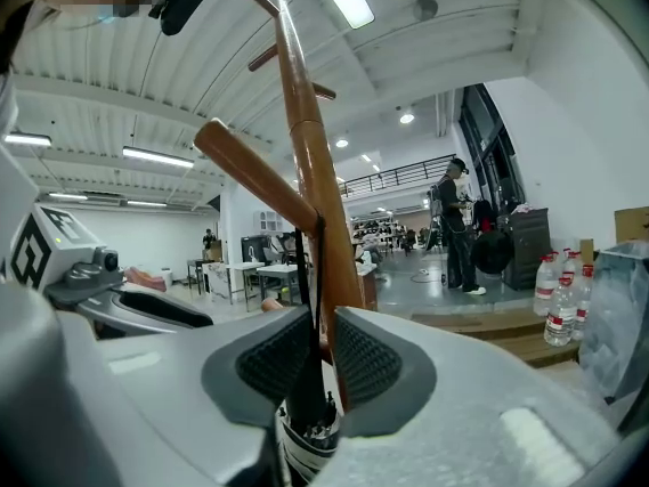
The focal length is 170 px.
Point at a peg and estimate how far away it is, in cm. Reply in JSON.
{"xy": [258, 177], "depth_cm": 8.4}
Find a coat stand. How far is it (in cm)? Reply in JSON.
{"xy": [309, 154], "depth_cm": 12.9}
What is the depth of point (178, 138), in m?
2.11
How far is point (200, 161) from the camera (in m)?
2.89
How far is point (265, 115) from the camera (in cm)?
207.6
